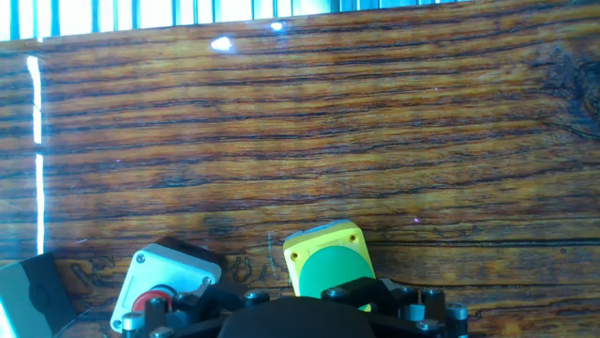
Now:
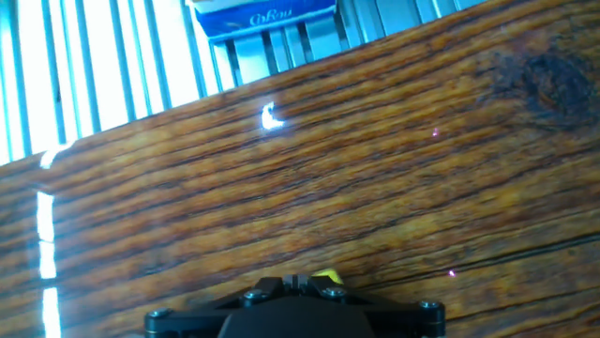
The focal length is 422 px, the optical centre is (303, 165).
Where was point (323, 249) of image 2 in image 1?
[344, 200]
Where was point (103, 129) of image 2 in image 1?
[143, 24]
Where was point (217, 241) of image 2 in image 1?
[244, 170]
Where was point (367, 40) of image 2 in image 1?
[437, 2]
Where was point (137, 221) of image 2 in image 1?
[166, 132]
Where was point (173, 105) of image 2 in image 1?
[222, 18]
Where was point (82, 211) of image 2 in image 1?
[109, 109]
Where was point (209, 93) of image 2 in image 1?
[262, 15]
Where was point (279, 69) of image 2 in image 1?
[341, 9]
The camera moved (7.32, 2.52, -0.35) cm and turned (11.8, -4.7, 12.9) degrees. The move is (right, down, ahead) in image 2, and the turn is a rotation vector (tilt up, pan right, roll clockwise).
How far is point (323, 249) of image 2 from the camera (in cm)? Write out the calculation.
Match in image 1: (344, 200)
Lens distortion: small
With the camera's turn undone = (344, 200) rotated by (-11.8, 4.7, -12.9) degrees = (399, 276)
Disparity in x = 399 - 323 = 76 px
Pixels from centre = 399 - 303 = 96 px
Depth = (focal length * move right - pixels from centre * move ahead) / disparity = (422 * 7.32 - 96 * (-0.35)) / 76 = (3089.04 - (-33.6)) / 76 = 3122.64 / 76 = 41.1 cm
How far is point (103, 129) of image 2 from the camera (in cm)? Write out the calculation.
Match in image 1: (143, 24)
Lens distortion: small
With the camera's turn undone = (143, 24) rotated by (-11.8, 4.7, -12.9) degrees = (170, 150)
Disparity in x = 170 - 103 = 67 px
Pixels from centre = 170 - 303 = -133 px
Depth = (focal length * move right - pixels from centre * move ahead) / disparity = (422 * 7.32 - (-133) * (-0.35)) / 67 = (3089.04 - 46.55) / 67 = 3042.49 / 67 = 45.4 cm
